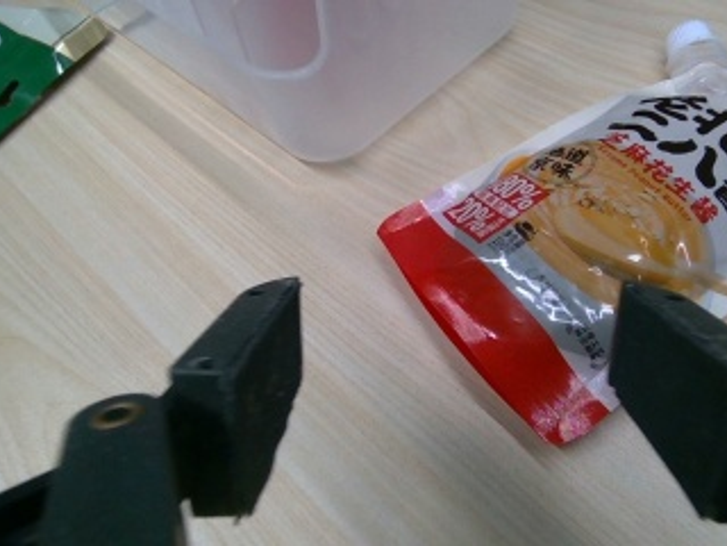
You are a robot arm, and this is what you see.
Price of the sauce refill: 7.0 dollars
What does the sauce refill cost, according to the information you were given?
The sauce refill costs 7.0 dollars.
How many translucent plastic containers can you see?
There is one translucent plastic container.
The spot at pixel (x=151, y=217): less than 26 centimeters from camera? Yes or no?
Yes
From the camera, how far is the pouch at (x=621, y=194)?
15 centimeters
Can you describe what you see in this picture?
My black gripper is over a light wooden surface with a red and white spouted pouch, part of a translucent plastic container, and part of a green package in the corner.
